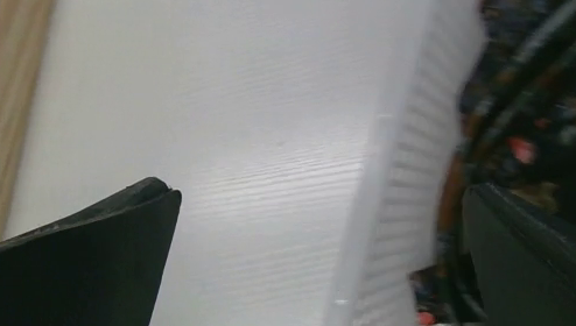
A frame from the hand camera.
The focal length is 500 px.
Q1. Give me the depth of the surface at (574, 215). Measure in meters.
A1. 0.292

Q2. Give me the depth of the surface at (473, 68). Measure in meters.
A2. 0.339

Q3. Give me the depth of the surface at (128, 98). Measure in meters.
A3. 0.424

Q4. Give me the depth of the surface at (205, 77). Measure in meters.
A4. 0.404

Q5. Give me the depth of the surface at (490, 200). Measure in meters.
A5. 0.125

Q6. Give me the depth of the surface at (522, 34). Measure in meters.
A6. 0.313

